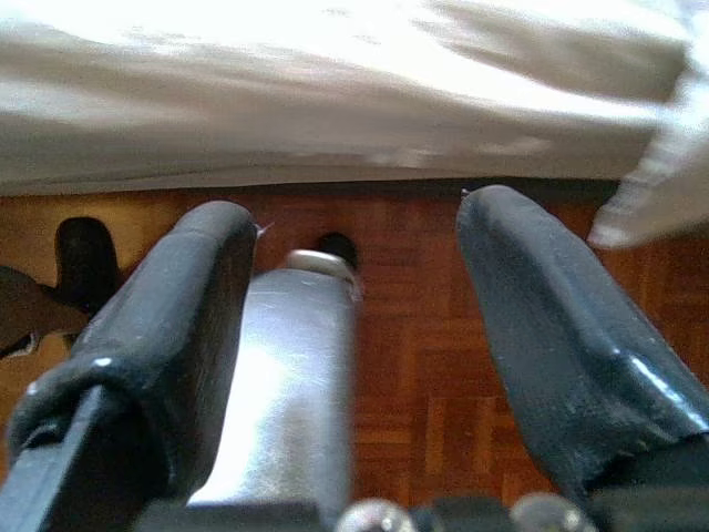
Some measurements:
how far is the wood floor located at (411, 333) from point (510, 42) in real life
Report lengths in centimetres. 52.8 cm
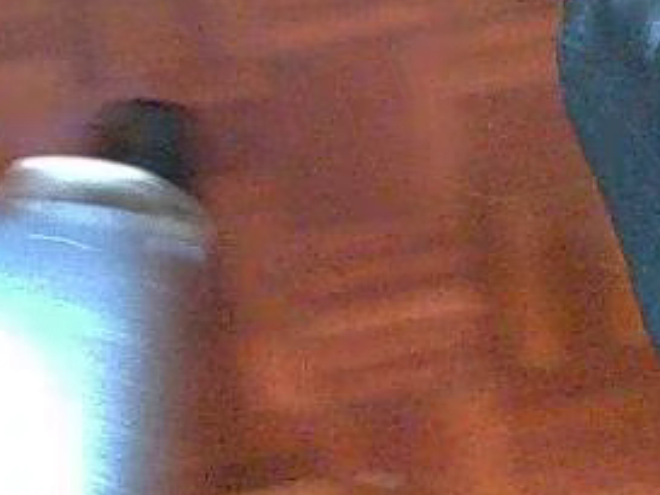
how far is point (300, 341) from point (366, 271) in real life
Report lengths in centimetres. 6.8 cm
